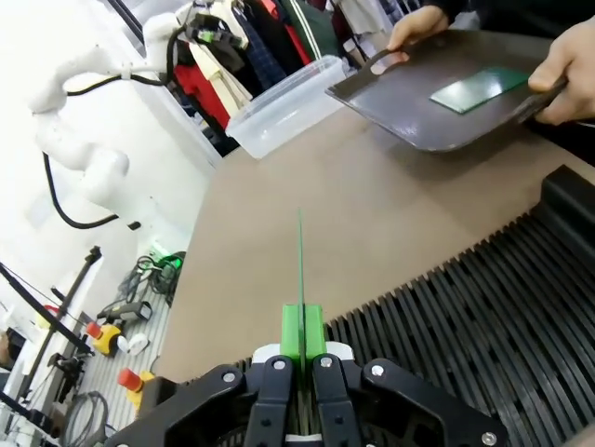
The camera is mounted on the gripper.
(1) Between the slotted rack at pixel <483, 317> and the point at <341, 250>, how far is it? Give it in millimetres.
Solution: 194 millimeters
